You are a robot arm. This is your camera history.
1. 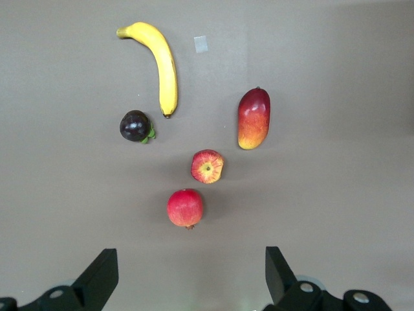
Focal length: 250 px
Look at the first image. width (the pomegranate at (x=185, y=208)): 8 cm
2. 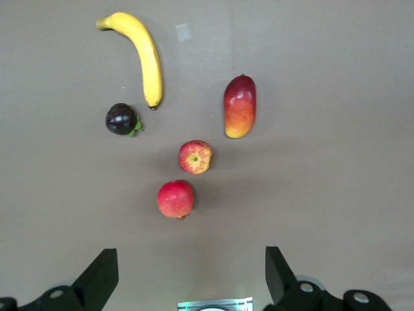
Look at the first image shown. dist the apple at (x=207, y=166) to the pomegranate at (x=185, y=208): 10 cm
